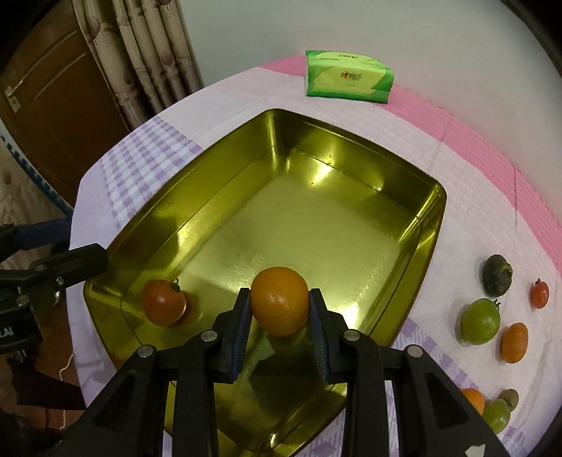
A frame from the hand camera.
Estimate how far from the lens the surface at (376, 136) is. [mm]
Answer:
228 millimeters
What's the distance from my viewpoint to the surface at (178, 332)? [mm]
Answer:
140 millimeters
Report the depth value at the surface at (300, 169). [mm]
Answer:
201 millimeters
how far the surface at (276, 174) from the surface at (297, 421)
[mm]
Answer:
206 millimeters
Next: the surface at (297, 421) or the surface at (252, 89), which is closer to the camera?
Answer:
the surface at (297, 421)
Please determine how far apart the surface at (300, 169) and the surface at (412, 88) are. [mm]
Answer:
352 millimeters
